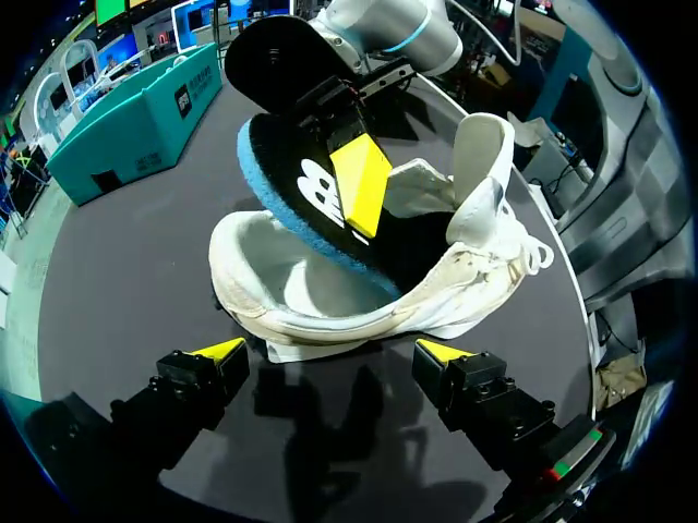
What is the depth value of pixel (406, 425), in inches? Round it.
6 in
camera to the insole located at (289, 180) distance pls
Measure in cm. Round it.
7 cm
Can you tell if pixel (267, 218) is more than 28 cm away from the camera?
No
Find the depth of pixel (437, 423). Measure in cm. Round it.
15 cm
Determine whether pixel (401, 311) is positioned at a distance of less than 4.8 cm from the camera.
No
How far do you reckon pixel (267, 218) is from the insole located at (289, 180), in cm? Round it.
5 cm
